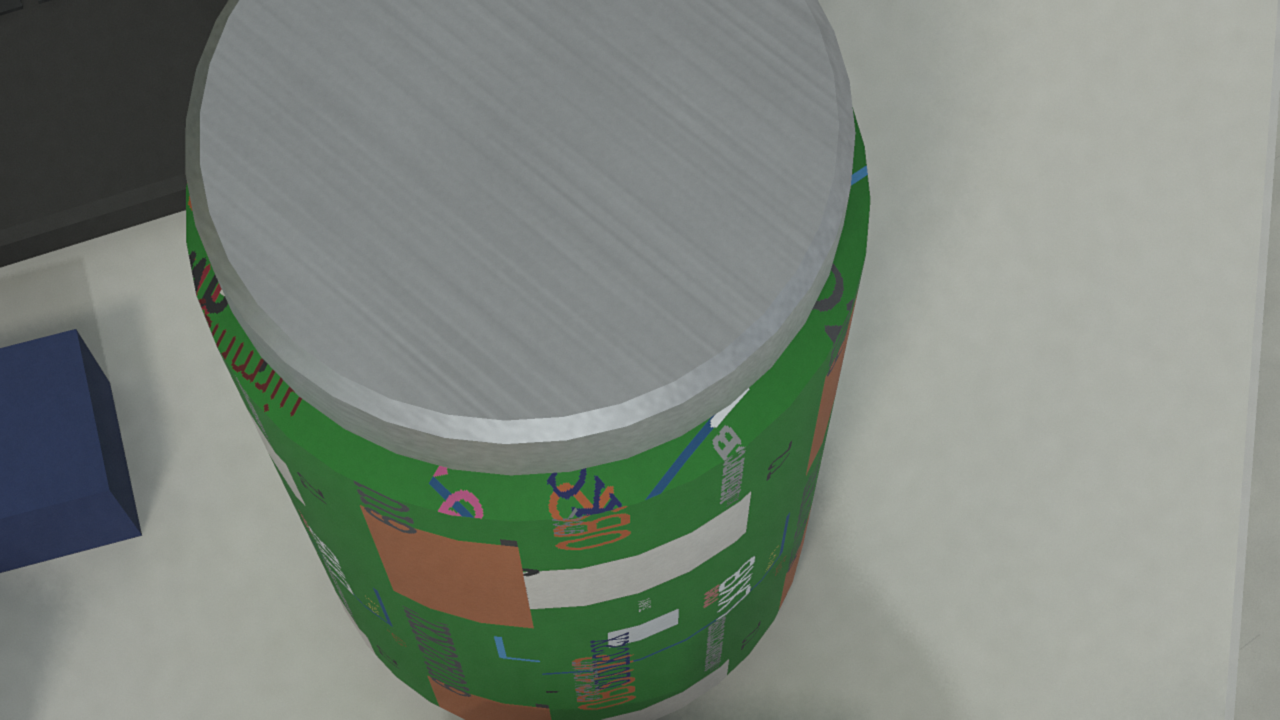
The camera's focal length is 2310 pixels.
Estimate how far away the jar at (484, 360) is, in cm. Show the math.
Actual size ≈ 7.5 cm
Edges: (223, 360), (842, 360)
Apparent size = 842 - 223 = 619 px
Distance = focal length × actual size / apparent size = 2310 × 7.5 / 619 = 28.0 cm
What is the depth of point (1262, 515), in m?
1.283
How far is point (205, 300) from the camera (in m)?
0.276
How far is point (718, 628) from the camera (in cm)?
34.8
